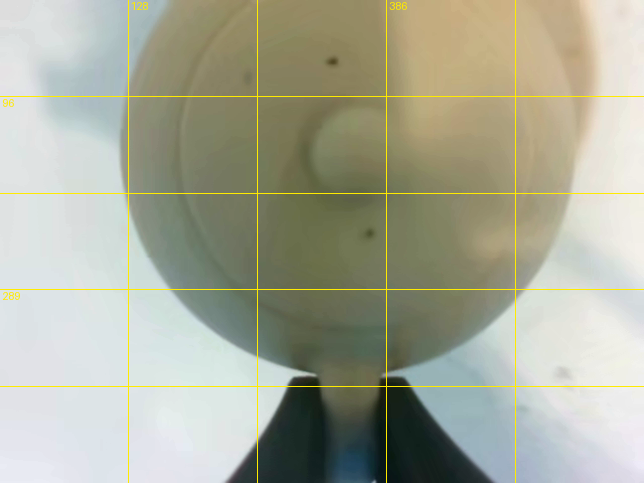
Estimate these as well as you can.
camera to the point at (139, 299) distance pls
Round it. That's 29 cm.
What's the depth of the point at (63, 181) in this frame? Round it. I'd say 29 cm.
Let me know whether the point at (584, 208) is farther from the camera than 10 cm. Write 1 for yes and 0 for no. 1
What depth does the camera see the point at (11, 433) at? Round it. About 34 cm.
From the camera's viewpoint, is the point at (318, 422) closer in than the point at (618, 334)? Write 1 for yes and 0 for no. 1
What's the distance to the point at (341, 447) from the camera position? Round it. The depth is 10 cm.
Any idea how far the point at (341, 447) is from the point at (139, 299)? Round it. Roughly 21 cm in a straight line.
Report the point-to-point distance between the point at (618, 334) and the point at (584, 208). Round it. Best guess: 5 cm.
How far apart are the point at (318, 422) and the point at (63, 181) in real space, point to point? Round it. They're about 23 cm apart.
